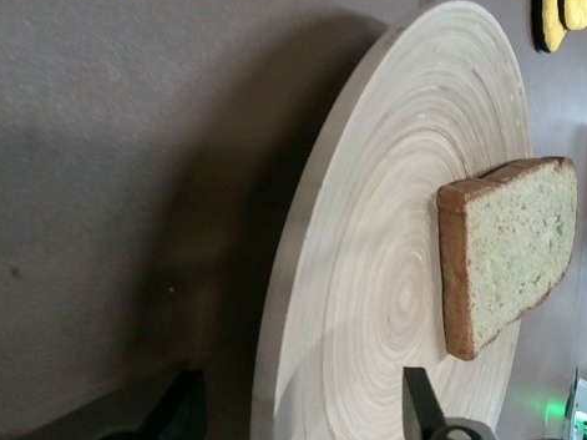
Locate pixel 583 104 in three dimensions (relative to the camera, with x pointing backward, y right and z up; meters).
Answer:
(-0.834, 0.533, 0.213)

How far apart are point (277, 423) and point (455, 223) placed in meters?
0.18

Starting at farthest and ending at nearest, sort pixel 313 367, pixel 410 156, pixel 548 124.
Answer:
pixel 548 124
pixel 410 156
pixel 313 367

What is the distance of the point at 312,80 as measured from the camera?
199mm

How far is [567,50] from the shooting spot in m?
0.65

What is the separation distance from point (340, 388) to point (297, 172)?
0.10m

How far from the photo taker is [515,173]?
0.30 m

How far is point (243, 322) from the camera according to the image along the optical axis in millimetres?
184

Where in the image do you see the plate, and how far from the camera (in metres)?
(406, 153), 0.238 metres

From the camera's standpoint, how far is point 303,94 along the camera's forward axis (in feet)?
0.64

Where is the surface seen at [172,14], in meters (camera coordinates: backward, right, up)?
(-0.143, -0.035, 0.060)

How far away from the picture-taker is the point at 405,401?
14.4 cm

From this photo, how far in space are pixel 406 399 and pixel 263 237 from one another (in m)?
0.08

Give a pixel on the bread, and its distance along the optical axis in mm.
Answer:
(514, 244), 308 mm

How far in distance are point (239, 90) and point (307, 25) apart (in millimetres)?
48

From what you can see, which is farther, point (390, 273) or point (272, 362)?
point (390, 273)

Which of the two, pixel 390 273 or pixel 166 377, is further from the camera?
pixel 390 273

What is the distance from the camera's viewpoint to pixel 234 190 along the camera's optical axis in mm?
171

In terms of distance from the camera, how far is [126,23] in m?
0.13
